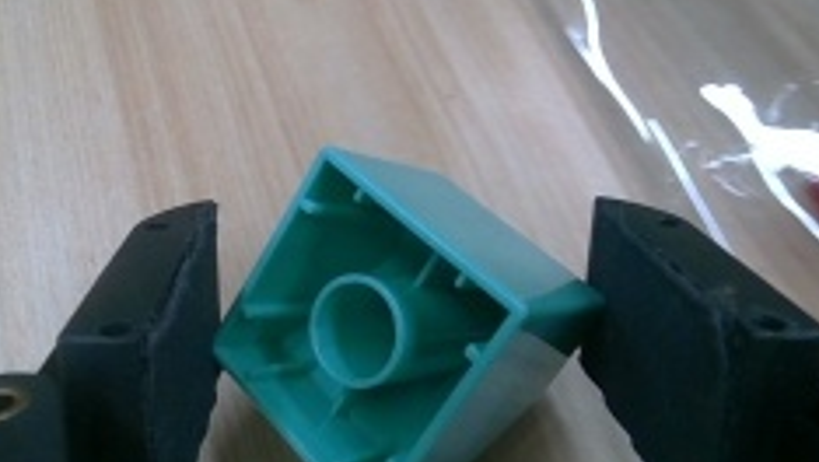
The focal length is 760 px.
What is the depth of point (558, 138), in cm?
14.0
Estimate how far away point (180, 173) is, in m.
0.136
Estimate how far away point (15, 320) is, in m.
0.121
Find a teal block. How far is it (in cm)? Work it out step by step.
Location: (439, 295)
Opposite edges: (267, 248), (503, 425)
Apparent span = √((503 - 267)² + (425 - 248)²) = 295 px
Real span ≈ 3.3 cm
Distance = focal length × real span / apparent span = 760 × 3.3 / 295 = 8.5 cm
